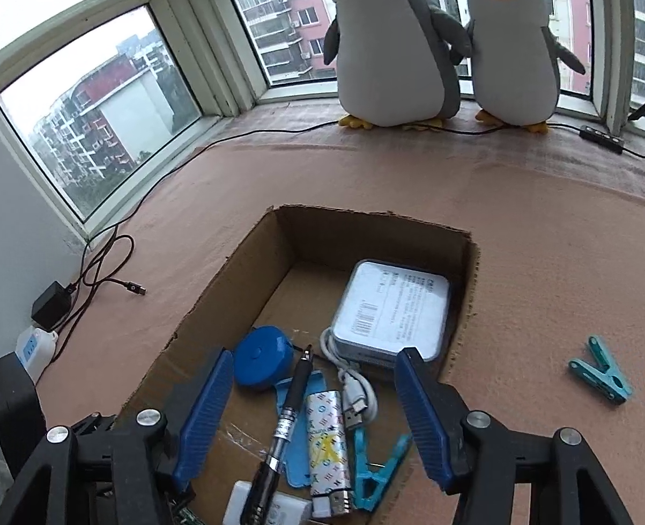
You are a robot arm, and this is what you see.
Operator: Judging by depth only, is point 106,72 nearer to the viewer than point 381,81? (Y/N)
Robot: N
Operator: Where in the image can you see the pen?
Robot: 284,427
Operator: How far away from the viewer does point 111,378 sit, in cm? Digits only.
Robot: 27.7
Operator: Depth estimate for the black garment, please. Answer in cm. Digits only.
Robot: not in frame
